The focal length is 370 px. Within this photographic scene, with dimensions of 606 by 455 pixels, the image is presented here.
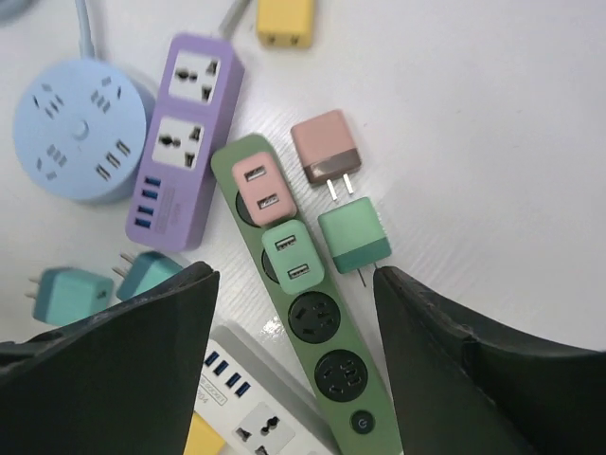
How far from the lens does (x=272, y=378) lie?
0.924ft

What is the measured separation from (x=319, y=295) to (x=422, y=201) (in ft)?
0.352

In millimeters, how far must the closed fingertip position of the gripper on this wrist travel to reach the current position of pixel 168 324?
61

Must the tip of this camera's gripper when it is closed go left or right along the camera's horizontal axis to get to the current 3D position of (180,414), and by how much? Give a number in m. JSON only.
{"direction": "left", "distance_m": 0.033}

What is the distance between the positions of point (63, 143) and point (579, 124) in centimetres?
39.0

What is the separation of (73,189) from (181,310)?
0.738ft

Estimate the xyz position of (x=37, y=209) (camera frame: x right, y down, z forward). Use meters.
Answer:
(-0.222, -0.013, 0.311)

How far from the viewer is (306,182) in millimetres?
292

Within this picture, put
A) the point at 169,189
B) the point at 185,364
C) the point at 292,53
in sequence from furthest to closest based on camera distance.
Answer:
the point at 292,53 > the point at 169,189 > the point at 185,364

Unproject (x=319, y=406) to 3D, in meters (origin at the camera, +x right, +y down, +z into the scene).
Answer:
(0.015, 0.141, 0.287)

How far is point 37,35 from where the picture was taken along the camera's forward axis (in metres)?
0.313

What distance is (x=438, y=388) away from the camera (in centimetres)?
8.3

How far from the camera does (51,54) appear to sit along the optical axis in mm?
311

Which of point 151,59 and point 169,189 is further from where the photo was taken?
point 151,59

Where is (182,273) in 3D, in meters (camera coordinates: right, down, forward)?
(-0.041, 0.017, 0.127)

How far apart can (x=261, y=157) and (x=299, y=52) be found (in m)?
0.125

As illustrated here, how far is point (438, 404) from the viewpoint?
0.083m

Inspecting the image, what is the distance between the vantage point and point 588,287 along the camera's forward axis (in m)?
0.274

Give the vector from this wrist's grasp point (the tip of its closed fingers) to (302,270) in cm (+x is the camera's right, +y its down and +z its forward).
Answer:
(0.4, 0.8, 6.7)

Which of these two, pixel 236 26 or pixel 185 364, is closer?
pixel 185 364

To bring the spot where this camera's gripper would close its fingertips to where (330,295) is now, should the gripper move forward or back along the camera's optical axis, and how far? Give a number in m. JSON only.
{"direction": "forward", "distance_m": 0.113}

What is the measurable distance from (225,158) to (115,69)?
0.110m

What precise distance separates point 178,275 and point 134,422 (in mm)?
52

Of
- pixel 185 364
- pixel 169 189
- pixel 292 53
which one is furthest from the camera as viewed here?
pixel 292 53

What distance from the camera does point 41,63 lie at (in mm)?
312

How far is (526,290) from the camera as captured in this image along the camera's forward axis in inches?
10.92
